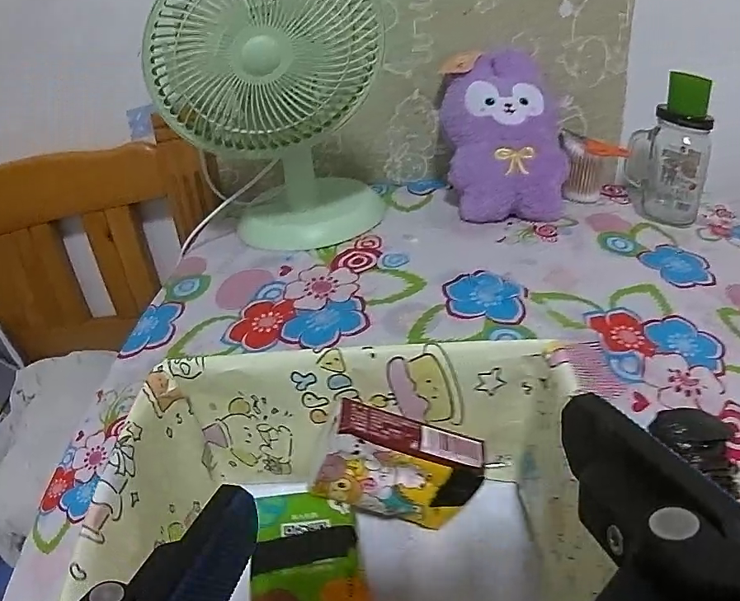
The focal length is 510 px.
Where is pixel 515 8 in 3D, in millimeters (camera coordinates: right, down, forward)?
(168, -375, 547)

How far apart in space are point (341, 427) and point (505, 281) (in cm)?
28.3

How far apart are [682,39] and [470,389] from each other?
0.63 m

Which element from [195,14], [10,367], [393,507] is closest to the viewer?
[393,507]

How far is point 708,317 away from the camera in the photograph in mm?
380

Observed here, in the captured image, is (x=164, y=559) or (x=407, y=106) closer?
(x=164, y=559)

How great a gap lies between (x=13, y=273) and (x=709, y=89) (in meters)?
1.06

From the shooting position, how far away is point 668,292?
0.42 metres

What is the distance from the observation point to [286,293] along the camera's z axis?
46.4 centimetres

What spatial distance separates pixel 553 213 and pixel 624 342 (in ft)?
0.74

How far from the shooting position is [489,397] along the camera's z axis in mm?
231

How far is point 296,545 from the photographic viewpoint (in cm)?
21.2

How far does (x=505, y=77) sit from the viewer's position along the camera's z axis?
1.802 feet

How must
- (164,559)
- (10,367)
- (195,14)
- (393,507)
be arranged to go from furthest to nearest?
1. (10,367)
2. (195,14)
3. (393,507)
4. (164,559)

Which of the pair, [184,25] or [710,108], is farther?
[710,108]

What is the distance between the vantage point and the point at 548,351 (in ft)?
0.71

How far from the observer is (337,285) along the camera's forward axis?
467 mm

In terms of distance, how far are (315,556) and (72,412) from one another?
1.334 ft

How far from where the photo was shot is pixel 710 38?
523 millimetres

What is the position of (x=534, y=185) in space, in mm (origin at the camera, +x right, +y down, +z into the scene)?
(178, -130, 529)

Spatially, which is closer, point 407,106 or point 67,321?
point 407,106

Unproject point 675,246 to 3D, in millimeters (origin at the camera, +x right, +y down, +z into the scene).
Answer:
(334, -67, 488)

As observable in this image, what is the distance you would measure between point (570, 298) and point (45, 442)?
0.53 meters
